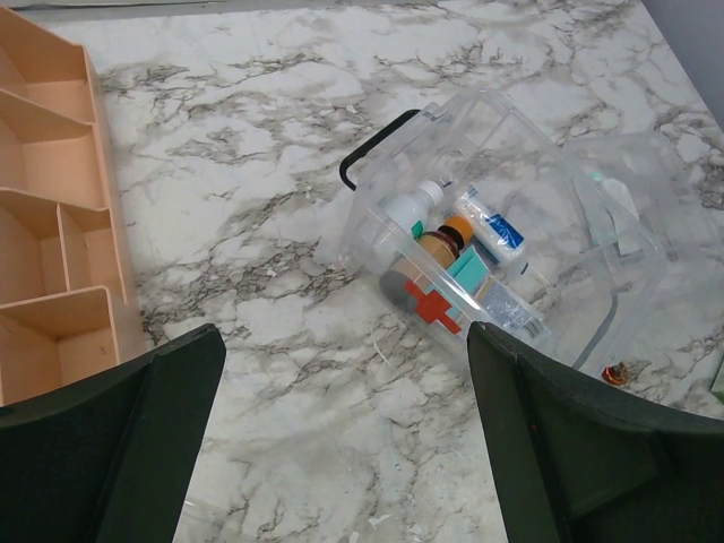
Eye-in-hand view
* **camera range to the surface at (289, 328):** 38.3 centimeters.
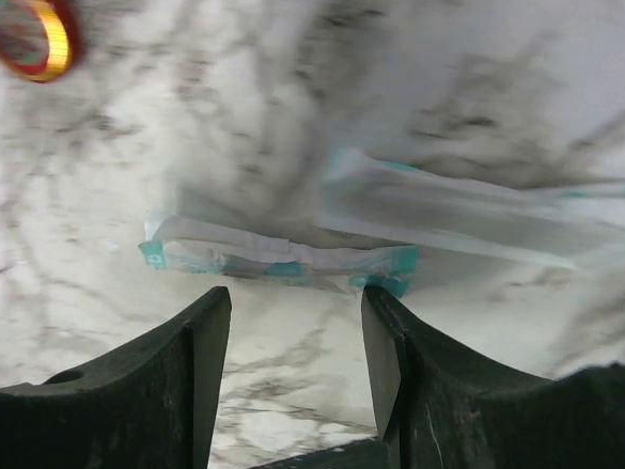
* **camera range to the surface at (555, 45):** 8.9 centimeters.
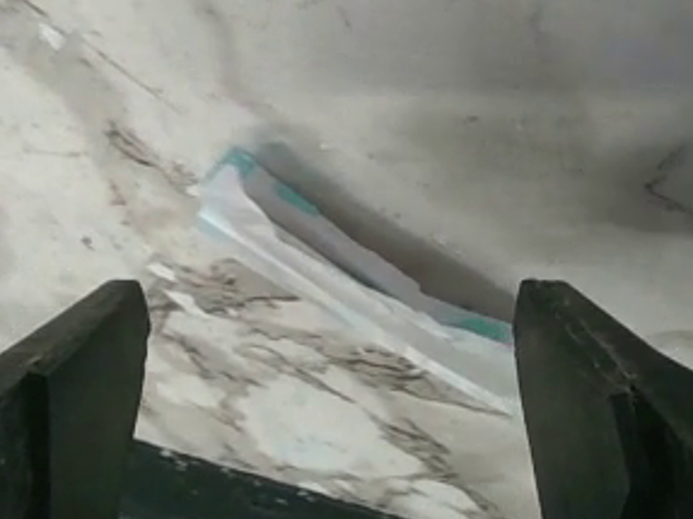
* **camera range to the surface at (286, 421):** 26.2 centimeters.
